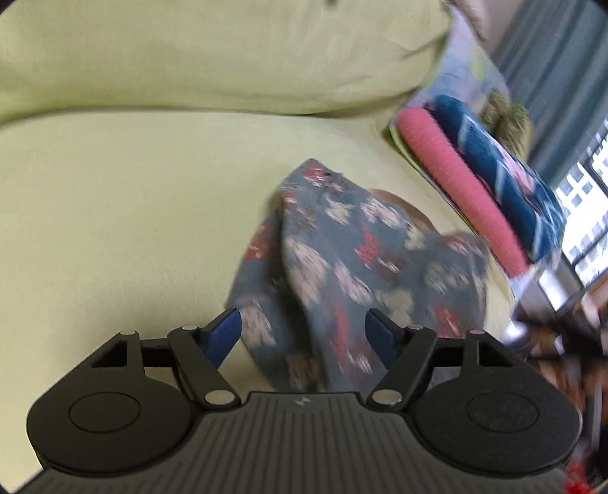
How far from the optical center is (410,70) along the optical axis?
0.534 metres

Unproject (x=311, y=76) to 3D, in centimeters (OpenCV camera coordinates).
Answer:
(1.1, -31.4, 45.4)

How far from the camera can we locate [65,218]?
0.688 ft

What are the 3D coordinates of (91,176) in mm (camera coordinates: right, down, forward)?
(-244, -82, 251)

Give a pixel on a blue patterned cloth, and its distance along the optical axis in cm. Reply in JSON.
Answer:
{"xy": [505, 167], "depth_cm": 51.8}

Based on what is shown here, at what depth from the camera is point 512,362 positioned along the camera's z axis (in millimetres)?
66

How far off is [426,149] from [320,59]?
1.084 ft

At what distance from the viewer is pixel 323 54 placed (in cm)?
42.6

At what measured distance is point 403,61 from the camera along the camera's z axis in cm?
50.4

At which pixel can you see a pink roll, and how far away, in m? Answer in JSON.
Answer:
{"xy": [456, 190], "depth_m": 0.576}

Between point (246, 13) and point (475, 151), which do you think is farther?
point (475, 151)

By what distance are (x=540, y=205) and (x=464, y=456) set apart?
68.3 centimetres

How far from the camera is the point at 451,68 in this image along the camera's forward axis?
0.557m

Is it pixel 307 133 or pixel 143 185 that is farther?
pixel 307 133

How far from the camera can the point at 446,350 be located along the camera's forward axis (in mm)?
86

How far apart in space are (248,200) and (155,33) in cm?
28.9

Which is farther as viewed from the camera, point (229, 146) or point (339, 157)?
point (339, 157)

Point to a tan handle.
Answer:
(402,205)

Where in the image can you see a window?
[585, 212]

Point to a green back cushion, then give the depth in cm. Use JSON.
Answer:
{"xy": [208, 49], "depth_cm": 33.3}

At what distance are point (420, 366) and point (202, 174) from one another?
1.051ft

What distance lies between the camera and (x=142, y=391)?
0.185 feet

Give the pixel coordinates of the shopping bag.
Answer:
(353, 266)
